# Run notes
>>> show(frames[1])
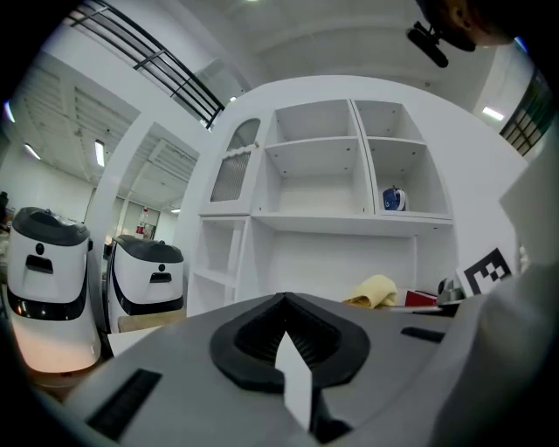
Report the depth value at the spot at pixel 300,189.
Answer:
~69.4 centimetres
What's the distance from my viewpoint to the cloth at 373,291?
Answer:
~13.2 centimetres
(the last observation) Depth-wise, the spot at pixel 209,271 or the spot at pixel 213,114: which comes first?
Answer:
the spot at pixel 209,271
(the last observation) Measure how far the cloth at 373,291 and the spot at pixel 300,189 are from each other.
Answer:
~62.8 centimetres
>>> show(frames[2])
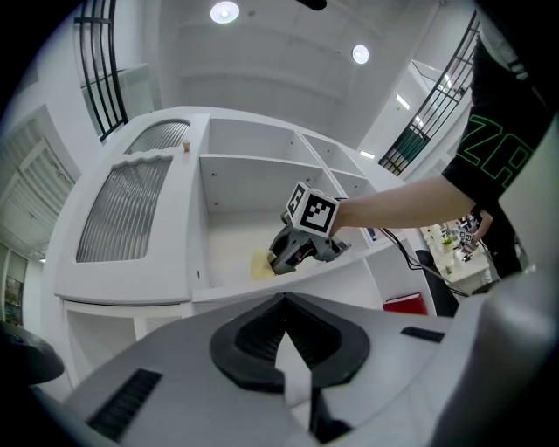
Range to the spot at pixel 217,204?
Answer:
~43.8 centimetres
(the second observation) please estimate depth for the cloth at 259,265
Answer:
~23.2 centimetres
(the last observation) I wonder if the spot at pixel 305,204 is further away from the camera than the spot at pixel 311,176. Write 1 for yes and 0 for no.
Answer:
0
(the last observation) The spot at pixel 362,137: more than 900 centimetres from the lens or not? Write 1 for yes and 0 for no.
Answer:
0
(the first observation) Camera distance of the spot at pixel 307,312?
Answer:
~7.6 centimetres
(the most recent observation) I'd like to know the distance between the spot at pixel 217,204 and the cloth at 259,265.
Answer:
~31.8 centimetres
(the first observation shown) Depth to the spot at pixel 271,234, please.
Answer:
~63.4 centimetres
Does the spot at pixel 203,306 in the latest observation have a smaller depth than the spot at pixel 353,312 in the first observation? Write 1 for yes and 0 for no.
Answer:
0
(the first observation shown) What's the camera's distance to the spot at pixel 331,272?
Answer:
~55.5 centimetres
